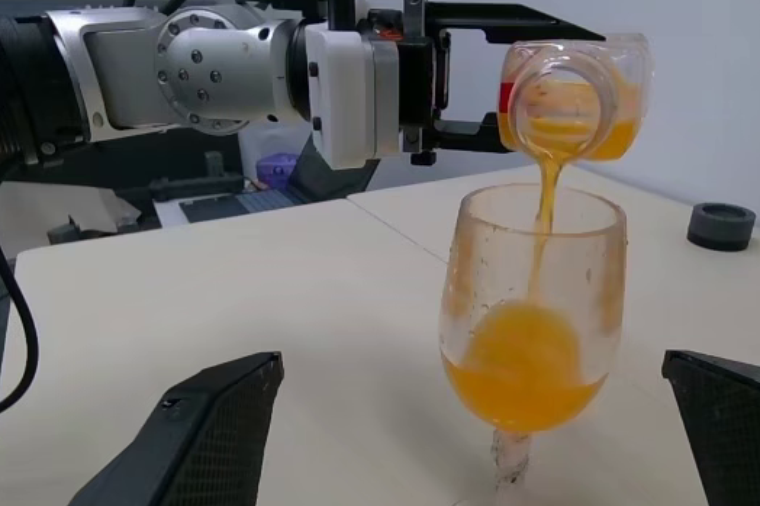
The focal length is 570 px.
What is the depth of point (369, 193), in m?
0.764
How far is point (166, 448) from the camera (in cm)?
6.6
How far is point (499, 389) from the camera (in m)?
0.206
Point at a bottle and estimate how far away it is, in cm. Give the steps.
Location: (573, 97)
Endpoints: (499, 101), (647, 96)
Span in the image = √((647 - 499)² + (101 - 96)²) = 148 px
Actual span ≈ 5.0 cm
Distance = focal length · actual span / span in the image = 570 · 5.0 / 148 = 19.3 cm
